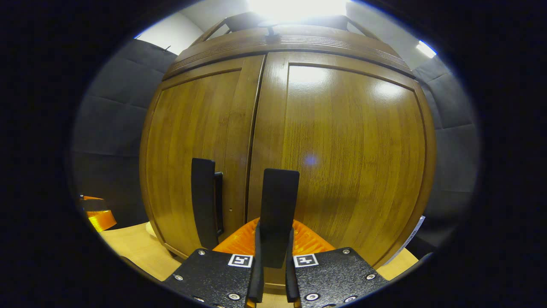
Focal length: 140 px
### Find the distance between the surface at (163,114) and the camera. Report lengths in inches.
Close to 7.3 in.

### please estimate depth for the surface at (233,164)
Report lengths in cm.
15.5 cm or so.

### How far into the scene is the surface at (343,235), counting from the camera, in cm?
13.0 cm or so.

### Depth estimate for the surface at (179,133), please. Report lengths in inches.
It's about 6.8 in away.

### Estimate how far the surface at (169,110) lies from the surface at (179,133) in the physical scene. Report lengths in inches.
Straight line: 2.8 in.

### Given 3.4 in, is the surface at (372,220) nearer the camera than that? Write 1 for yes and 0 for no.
0

